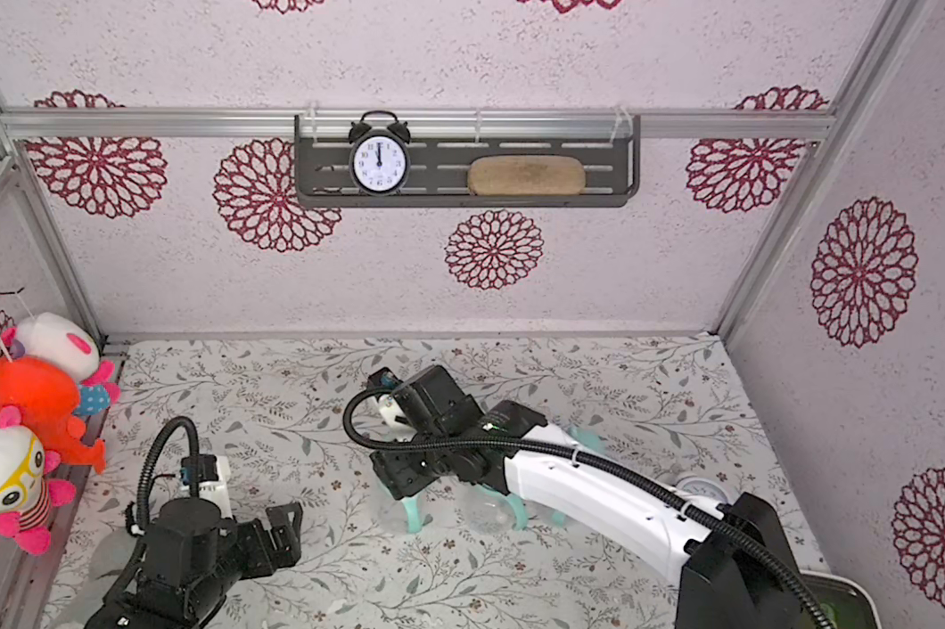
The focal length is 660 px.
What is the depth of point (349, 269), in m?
1.173
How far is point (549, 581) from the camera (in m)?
0.937
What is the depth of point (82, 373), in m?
1.001
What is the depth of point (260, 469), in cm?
105.4
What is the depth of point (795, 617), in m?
0.522
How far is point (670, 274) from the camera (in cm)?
118.9
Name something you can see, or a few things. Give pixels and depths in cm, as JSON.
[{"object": "white pink plush", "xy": [61, 338], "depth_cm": 95.2}, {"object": "red orange plush", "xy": [46, 404], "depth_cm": 91.3}, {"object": "white plush yellow glasses", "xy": [4, 469], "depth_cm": 81.8}, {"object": "black alarm clock", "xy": [379, 142], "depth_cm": 90.9}]
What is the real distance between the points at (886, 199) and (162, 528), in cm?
99.8
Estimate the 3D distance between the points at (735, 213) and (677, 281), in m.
0.149
